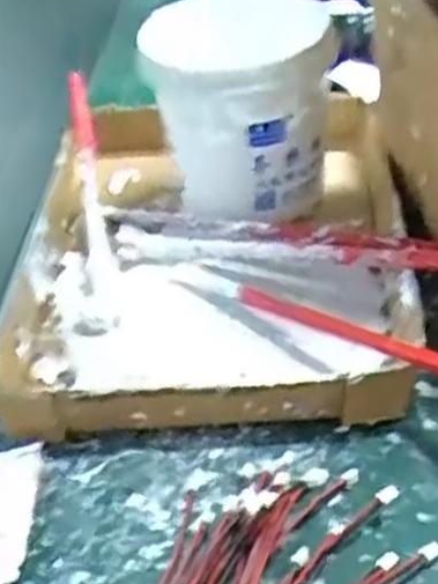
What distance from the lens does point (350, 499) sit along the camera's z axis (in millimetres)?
438

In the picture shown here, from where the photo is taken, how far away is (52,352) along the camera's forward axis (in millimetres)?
543

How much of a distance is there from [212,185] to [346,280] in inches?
5.20

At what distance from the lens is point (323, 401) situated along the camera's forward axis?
46.5 centimetres

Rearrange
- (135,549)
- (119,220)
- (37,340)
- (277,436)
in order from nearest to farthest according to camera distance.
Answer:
(135,549), (277,436), (37,340), (119,220)

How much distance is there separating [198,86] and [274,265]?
4.68 inches

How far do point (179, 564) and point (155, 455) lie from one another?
7.2cm

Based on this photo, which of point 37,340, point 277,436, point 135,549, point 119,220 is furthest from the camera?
point 119,220

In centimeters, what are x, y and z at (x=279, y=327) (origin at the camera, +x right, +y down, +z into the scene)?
(3.6, 2.2, 53.3)

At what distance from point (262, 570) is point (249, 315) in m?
0.184

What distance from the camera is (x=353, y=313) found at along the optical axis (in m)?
0.551

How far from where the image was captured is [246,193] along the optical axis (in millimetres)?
606

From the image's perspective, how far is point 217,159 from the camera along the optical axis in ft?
1.978

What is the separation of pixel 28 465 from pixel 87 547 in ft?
0.215

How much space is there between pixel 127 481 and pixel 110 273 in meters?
0.179

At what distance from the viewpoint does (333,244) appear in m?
0.545

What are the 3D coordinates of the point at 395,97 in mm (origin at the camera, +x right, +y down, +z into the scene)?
(129, -140, 659)

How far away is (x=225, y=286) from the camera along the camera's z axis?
562 millimetres

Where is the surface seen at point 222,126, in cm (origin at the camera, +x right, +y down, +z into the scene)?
(0.3, -10.4, 57.9)

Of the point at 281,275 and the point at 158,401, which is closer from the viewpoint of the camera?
the point at 158,401

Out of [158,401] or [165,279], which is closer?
[158,401]

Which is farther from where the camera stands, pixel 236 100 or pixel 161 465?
pixel 236 100

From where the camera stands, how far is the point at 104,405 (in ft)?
1.555
